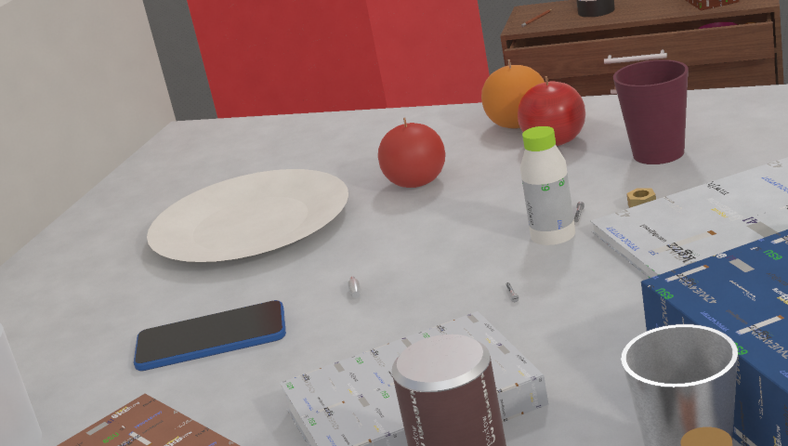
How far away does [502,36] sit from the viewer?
295.6cm

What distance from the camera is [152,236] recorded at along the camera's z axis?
1361 mm

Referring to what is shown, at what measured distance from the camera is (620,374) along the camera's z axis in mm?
982

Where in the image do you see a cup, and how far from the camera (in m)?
(654,109), 1.288 m

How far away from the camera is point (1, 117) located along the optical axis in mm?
1413

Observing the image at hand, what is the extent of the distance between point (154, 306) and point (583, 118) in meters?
0.517

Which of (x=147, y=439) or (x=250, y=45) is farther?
(x=250, y=45)

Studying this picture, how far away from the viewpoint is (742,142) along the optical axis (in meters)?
1.334

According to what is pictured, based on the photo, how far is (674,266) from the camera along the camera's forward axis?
3.595ft

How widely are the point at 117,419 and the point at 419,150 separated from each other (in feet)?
1.545

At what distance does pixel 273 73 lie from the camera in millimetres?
2092

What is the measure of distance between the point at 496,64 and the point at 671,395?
359.0 centimetres

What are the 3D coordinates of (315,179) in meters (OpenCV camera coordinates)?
(-0.090, -0.050, 1.426)

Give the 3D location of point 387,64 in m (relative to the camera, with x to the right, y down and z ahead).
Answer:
(-0.010, -0.263, 2.061)

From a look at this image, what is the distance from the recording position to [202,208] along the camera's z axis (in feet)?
4.670

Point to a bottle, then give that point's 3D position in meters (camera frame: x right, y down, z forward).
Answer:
[546, 188], at (0.145, -0.033, 1.176)

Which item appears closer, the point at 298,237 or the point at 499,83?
the point at 298,237

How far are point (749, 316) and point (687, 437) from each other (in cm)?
16.0

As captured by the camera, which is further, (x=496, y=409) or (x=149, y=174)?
(x=149, y=174)
